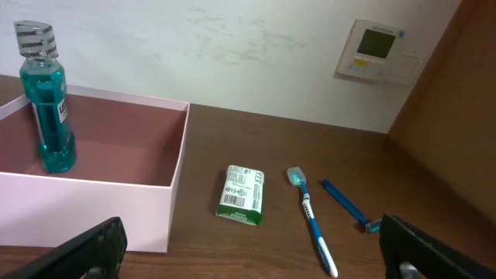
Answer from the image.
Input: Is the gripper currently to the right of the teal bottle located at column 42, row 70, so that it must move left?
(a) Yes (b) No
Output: a
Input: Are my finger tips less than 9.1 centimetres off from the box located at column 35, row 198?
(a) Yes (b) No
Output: b
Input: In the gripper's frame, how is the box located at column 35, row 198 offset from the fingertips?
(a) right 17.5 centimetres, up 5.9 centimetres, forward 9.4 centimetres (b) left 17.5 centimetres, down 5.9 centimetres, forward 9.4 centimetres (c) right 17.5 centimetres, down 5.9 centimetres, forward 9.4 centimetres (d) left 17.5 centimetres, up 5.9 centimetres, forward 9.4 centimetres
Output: b
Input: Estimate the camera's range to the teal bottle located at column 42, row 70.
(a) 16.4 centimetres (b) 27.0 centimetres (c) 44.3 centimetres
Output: b
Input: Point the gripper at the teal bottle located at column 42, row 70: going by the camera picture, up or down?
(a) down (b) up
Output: b
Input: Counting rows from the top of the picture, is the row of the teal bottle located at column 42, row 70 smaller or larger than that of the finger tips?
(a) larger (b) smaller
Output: b
